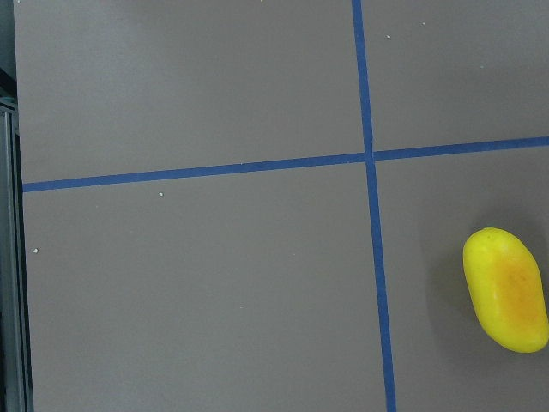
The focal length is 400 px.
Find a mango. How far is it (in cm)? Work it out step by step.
Pixel: (506, 289)
Edge pixels: (491, 227), (521, 352)
Span in the image = √((521 − 491)² + (352 − 227)²) = 129 px
Actual span ≈ 11.5 cm
Depth = focal length × actual span / span in the image = 400 × 11.5 / 129 = 35.7 cm
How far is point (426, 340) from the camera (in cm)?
41.1
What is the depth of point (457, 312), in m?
0.409
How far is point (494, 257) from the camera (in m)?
0.356
